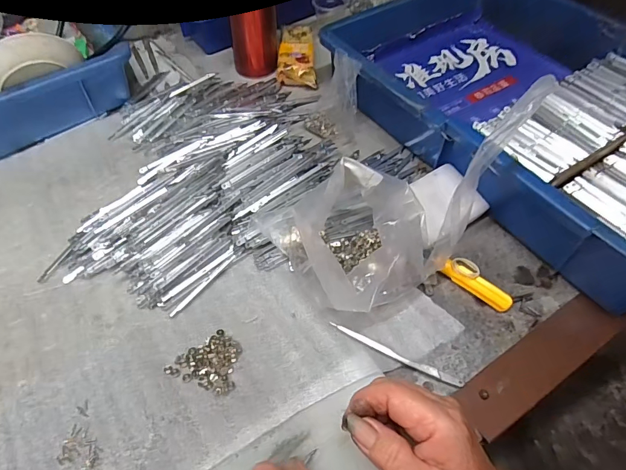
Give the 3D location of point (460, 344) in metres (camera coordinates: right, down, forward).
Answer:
(0.119, 0.089, 0.346)

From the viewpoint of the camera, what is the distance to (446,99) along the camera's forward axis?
0.522 meters

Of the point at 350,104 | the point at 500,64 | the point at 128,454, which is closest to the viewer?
the point at 128,454

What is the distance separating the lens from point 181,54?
576 millimetres

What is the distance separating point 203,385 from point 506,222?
311 mm

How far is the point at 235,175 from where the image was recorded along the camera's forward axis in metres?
0.406

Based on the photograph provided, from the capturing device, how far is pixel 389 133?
19.47 inches

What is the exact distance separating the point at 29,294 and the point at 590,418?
1057 millimetres

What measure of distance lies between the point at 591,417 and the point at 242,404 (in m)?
0.912

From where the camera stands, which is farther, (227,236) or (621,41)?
(621,41)

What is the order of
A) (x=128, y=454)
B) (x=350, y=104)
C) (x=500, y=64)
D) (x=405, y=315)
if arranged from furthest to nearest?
(x=500, y=64) → (x=350, y=104) → (x=405, y=315) → (x=128, y=454)

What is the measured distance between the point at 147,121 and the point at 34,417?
0.329m

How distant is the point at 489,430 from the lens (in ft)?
1.007

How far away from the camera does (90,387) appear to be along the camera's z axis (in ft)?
1.025

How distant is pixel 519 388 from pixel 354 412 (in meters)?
0.150

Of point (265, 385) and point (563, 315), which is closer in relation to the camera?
point (265, 385)

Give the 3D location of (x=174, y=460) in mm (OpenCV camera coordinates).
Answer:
(-97, 158, 282)

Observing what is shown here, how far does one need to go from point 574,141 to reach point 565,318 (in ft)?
0.563

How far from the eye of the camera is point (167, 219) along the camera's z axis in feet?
1.220

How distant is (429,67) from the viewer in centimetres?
55.6

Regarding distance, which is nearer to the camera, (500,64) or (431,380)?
(431,380)

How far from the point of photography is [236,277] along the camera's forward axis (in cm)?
37.6

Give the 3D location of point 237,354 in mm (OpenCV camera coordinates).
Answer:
(-62, 98, 332)
